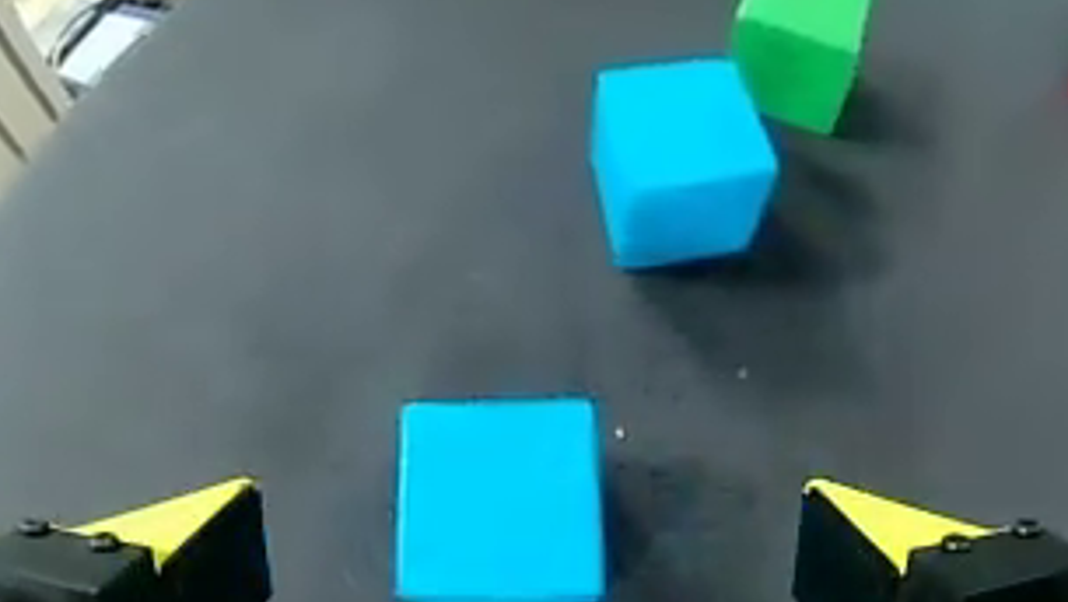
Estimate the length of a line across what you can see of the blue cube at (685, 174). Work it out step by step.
Real size ≈ 4.0 cm
Endpoints: (670, 65), (697, 256)
Size in the image = sqrt((697 - 670)^2 + (256 - 65)^2) = 193 px
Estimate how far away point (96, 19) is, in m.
0.840
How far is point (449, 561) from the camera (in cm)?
9.7
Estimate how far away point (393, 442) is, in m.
0.137
